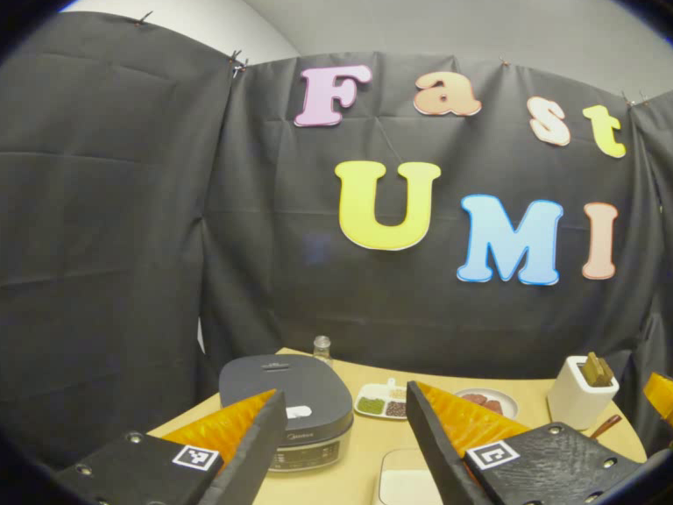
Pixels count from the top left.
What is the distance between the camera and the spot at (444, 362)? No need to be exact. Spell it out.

ninety centimetres

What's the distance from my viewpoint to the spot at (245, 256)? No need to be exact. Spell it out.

one hundred seven centimetres

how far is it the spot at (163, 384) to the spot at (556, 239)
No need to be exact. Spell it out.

one hundred sixty-two centimetres

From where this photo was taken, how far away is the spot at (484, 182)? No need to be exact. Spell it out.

eighty-five centimetres

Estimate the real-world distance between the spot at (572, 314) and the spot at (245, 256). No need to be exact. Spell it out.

one hundred thirty-two centimetres

